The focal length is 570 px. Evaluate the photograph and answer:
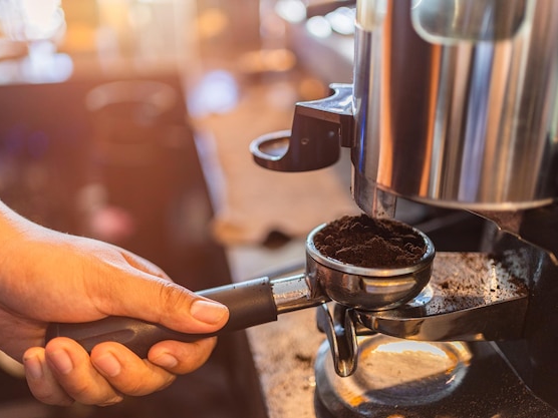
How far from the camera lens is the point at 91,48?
2.36m

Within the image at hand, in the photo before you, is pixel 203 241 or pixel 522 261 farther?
pixel 203 241

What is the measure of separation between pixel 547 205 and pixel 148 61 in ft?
6.23

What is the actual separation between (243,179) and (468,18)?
929 mm

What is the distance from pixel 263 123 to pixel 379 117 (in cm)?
113

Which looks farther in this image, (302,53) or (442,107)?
(302,53)

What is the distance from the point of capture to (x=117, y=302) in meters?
0.50

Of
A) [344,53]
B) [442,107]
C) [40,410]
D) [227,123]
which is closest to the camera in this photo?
[442,107]

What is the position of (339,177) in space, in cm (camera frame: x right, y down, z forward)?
(13, -7, 121)

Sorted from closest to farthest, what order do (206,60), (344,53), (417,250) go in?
(417,250), (344,53), (206,60)

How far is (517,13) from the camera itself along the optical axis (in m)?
0.31

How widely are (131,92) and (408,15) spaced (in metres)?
1.67

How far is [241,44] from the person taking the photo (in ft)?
7.57

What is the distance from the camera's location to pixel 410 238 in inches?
18.0

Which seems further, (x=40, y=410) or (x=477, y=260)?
(x=40, y=410)

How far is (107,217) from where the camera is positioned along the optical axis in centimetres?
157

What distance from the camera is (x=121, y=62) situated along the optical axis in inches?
82.4

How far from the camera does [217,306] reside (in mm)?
470

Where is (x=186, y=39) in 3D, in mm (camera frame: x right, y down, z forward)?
(-397, -725, 2443)

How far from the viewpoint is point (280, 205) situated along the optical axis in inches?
43.6

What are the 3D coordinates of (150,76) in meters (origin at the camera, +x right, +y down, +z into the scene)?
(-0.45, -0.46, 2.01)

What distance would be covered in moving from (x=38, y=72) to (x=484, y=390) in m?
1.94

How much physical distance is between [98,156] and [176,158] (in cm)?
25
